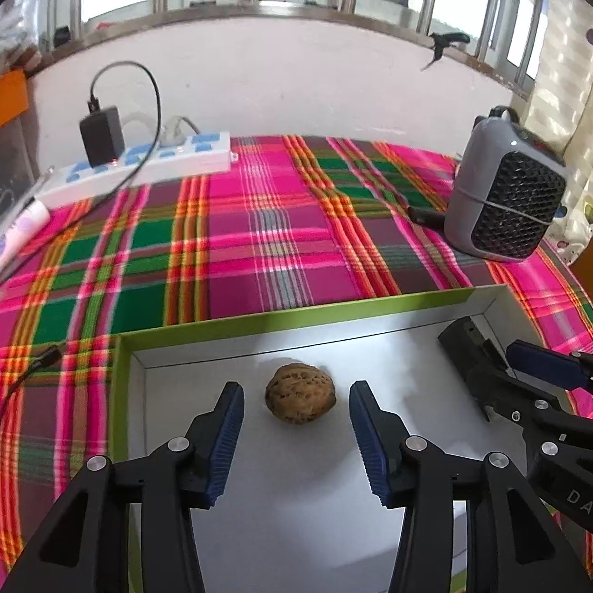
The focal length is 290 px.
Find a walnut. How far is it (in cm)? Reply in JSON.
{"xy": [299, 393], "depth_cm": 11.9}
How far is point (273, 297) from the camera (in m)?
0.180
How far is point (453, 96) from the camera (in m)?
0.353
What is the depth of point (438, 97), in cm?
35.7
